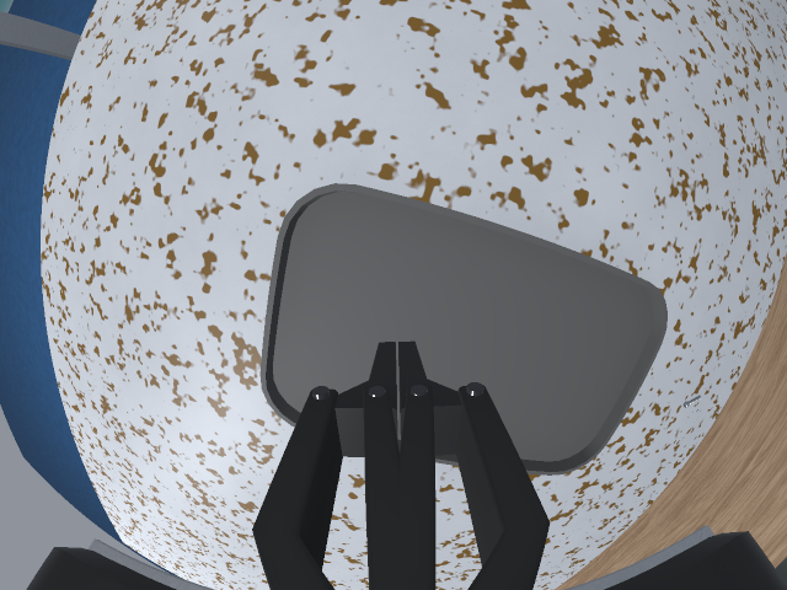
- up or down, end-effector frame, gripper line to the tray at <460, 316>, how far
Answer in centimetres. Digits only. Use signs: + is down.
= -0.4
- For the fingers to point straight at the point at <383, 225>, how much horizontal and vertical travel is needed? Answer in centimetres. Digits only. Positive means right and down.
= [-0.6, -4.7]
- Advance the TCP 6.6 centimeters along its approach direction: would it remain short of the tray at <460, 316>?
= no
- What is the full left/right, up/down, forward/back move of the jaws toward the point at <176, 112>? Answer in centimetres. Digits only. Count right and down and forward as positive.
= [-12.3, -11.8, 5.2]
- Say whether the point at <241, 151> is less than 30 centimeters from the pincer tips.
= yes
